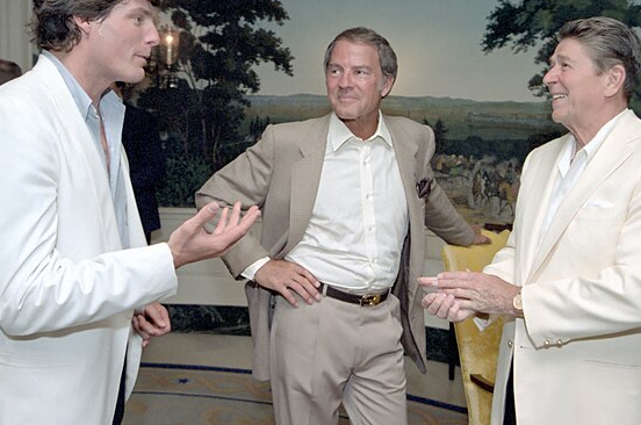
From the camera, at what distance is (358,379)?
2.64 metres

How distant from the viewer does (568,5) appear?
5.01m

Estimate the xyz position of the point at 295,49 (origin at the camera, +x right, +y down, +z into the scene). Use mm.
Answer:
(-218, -1439, 5965)

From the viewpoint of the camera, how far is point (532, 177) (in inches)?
90.3

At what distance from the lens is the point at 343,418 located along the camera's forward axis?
422 centimetres

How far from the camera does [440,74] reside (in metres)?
5.61

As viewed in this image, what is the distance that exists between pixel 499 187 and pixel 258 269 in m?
3.33

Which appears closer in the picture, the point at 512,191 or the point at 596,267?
the point at 596,267

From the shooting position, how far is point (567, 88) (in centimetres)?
207

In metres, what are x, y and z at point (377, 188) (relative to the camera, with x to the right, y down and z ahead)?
(0.22, -0.09, 2.63)

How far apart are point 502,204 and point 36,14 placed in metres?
4.36

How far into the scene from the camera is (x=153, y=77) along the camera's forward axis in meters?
6.06

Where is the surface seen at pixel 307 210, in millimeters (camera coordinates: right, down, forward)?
(-49, -8, 2575)

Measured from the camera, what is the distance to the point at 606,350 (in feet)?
6.40

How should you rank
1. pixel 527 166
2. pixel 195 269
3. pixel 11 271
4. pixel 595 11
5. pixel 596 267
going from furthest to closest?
pixel 195 269, pixel 595 11, pixel 527 166, pixel 596 267, pixel 11 271

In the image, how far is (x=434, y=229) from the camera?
308 centimetres

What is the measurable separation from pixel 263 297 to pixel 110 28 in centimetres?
134

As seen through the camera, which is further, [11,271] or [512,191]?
[512,191]

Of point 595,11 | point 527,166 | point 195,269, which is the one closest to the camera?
point 527,166

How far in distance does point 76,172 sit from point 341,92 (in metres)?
1.25

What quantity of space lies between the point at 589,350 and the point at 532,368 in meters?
0.17

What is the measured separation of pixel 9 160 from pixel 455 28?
469 centimetres

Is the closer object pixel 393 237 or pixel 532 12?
pixel 393 237
